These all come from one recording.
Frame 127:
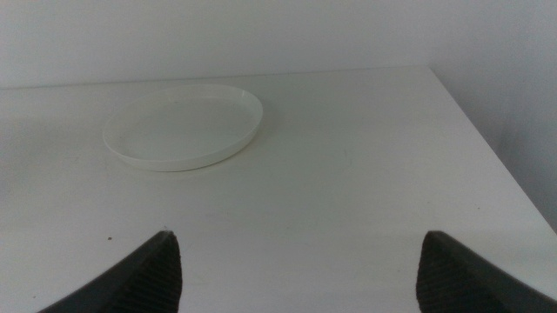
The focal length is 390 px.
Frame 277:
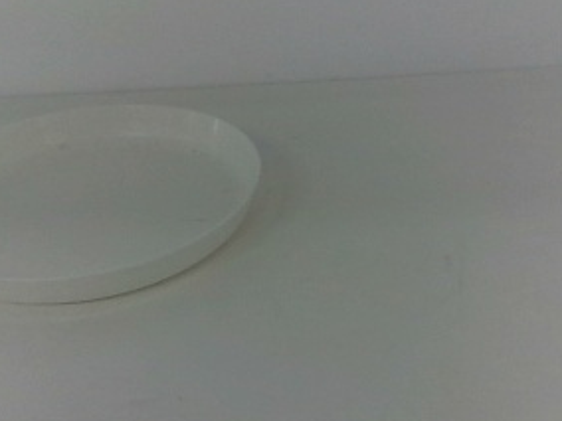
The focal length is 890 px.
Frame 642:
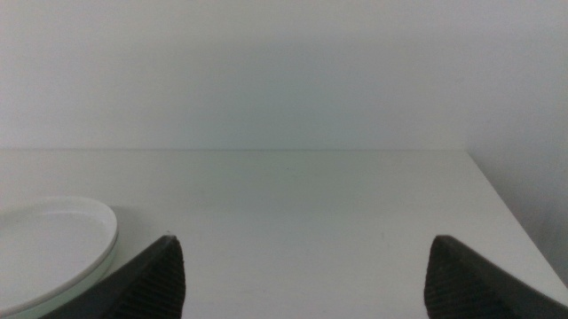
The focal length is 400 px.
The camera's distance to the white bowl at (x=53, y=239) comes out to 17.6 in.
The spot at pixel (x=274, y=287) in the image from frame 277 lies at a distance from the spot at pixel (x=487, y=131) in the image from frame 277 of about 7.8 in.
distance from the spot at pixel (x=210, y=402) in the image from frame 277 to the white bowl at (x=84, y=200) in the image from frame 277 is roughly 7.1 in
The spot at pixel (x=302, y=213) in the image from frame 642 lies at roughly 19.1 in from the camera.
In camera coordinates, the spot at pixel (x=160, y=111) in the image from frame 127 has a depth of 20.7 in.
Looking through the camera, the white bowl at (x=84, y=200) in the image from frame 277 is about 19.3 in away.
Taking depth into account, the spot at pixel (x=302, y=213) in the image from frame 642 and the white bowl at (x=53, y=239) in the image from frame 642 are 11.1 in apart.
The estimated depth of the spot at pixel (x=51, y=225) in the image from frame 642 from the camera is 18.7 in.
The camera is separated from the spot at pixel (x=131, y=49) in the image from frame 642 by 24.0 in.
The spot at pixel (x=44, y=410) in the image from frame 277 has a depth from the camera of 13.8 in.
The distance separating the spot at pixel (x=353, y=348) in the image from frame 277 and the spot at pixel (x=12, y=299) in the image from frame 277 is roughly 6.2 in.
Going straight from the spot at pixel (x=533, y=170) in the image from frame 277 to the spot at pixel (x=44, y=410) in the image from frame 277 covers 11.5 in.
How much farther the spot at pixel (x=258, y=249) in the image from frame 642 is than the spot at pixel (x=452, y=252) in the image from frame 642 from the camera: 12.6 in.
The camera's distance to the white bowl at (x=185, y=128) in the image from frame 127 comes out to 19.0 in.
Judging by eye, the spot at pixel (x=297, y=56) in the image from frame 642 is 23.5 in from the camera.
